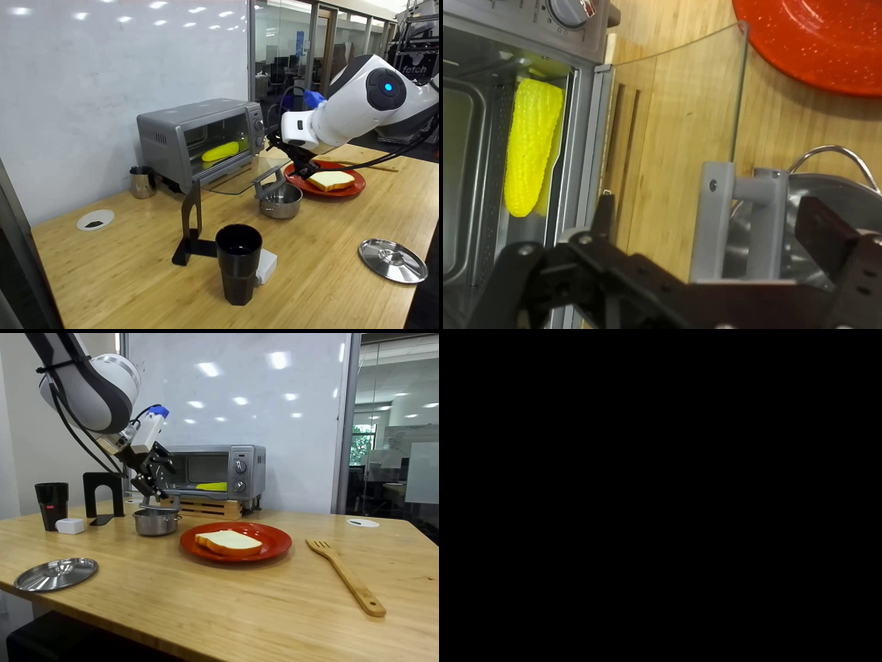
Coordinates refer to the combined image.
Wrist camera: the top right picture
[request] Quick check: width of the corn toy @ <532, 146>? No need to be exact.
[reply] 5 centimeters.
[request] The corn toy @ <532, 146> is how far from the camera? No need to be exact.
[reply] 37 centimeters.
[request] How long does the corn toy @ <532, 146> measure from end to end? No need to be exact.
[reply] 16 centimeters.
